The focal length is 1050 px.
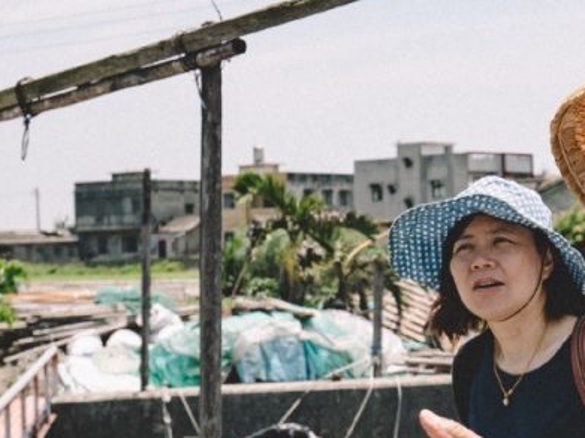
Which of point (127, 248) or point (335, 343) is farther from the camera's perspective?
point (127, 248)

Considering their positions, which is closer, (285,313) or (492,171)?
(285,313)

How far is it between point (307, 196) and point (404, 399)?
8007 mm

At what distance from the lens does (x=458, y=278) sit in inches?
122

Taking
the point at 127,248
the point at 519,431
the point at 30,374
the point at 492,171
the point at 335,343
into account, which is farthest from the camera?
the point at 127,248

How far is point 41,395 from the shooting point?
9.45m

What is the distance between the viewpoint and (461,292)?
10.1ft

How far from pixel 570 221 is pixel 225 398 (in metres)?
10.3

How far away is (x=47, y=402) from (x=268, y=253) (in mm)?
8267

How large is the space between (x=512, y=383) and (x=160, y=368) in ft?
31.1

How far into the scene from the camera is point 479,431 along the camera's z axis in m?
2.93

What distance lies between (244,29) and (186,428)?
5.66 m

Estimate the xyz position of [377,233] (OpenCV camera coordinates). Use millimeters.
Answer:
(1439, 251, 17542)

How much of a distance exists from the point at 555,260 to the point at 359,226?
14.1 metres

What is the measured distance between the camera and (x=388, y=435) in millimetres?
9349

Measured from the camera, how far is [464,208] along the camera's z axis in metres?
3.14

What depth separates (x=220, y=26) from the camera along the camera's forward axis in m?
4.32

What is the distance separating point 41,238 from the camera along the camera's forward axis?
78.6m

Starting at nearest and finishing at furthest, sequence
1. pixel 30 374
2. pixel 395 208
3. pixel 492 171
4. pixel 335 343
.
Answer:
1. pixel 30 374
2. pixel 335 343
3. pixel 492 171
4. pixel 395 208

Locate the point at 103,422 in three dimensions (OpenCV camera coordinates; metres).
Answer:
(-1.60, 1.76, 9.48)

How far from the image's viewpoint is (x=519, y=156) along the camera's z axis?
53.5 m

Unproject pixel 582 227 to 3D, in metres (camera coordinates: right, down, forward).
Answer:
(4.77, 0.16, 16.82)

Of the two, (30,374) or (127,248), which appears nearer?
(30,374)
